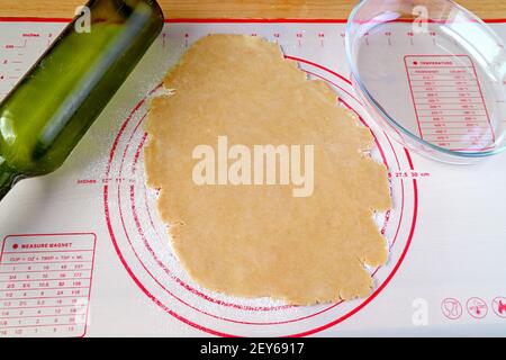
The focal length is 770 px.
(1) The point at <66, 56> and the point at <403, 62>: which one is nearer to the camera? Use a full sentence.
Solution: Looking at the point at <66, 56> and the point at <403, 62>, the camera sits closer to the point at <66, 56>.
(2) How far is the rolled out dough at <264, 213> from where the picture was taken in inches? Use a full sentence.
Solution: The estimated depth of the rolled out dough at <264, 213> from the camera is 29.3 inches.
(3) How far do you reckon the rolled out dough at <264, 213> is from the point at <435, 105> in inches? Use a full sentence.
Solution: As the crow flies, the rolled out dough at <264, 213> to the point at <435, 105> is 8.9 inches.
(4) What's the straight distance from the point at <201, 203> over to the point at <403, 62> in inches? Use a full sentence.
Solution: Going straight from the point at <201, 203> to the point at <403, 62> covers 11.0 inches.
(5) Depth to the point at <435, 105>, please. [inches] Use a full sentence.
Solution: From the lens, the point at <435, 105> is about 32.2 inches away.
(6) Checking: how far is the point at <201, 203> from my camera right now in inches? Use a full sentence.
Solution: From where the picture was taken, the point at <201, 203> is about 29.3 inches away.
